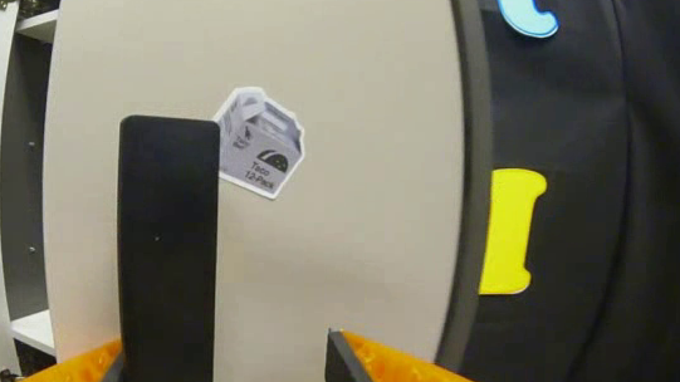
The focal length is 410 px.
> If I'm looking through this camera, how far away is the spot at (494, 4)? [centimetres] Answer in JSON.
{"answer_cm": 80.9}
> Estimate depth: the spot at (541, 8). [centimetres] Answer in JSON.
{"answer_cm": 78.1}
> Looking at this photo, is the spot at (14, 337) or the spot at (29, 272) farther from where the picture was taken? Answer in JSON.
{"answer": "spot at (29, 272)"}
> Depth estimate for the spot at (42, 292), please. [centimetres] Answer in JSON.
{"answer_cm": 42.7}
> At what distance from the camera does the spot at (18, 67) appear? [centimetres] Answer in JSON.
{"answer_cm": 36.5}
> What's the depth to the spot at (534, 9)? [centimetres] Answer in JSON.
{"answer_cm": 78.5}
